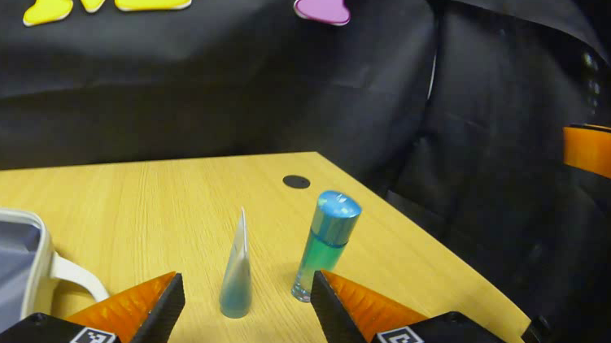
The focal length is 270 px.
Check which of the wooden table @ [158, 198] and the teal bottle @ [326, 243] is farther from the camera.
wooden table
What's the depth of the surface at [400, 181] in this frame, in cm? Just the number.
81.7
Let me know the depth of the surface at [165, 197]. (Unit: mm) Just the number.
358
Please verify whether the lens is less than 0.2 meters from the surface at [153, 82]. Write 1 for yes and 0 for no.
0
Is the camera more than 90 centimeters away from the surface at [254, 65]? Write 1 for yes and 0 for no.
0
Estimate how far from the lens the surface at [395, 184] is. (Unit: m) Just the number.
0.836
